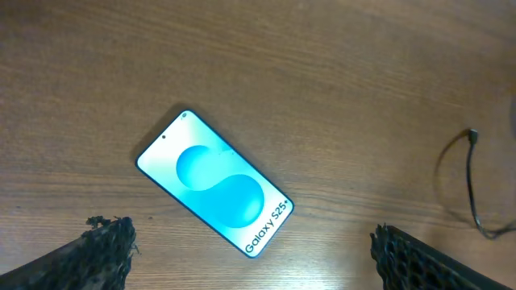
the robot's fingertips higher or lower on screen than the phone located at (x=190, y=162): lower
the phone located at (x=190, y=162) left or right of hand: left
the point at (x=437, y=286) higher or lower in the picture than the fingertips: lower
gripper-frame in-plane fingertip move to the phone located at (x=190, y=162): 6.6cm to the left, 5.5cm down
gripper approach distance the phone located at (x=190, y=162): 15.2cm
